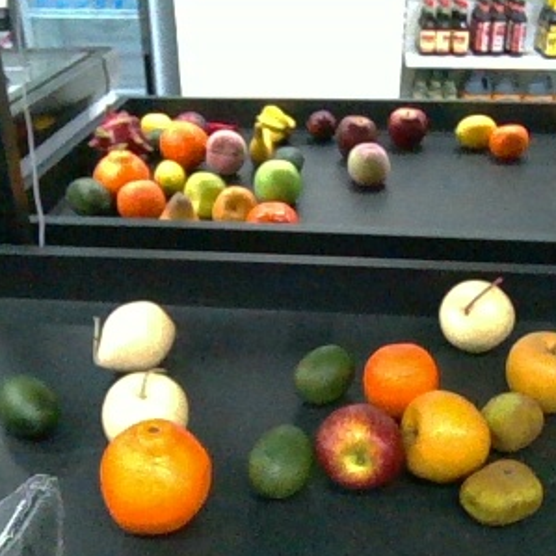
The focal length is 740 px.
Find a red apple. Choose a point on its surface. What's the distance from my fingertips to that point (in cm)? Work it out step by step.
Where the fingertips would meet: pixel (354, 504), depth ≈ 10.0 cm
Red apple: pixel (359, 439), depth ≈ 68.8 cm
Forward = object depth − fingertip depth = 68.8 − 10.0 = 58.8 cm
Right of the fingertips ≈ 5.1 cm
Down from the fingertips ≈ 7.2 cm
Distance = √(forward² + right² + down²) = √(58.8² + 5.1² + 7.2²) = 59.5 cm
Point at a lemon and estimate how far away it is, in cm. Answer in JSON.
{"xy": [475, 129], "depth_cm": 201.0}
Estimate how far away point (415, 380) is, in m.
0.785
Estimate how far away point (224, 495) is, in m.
0.706
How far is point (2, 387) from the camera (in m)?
0.761
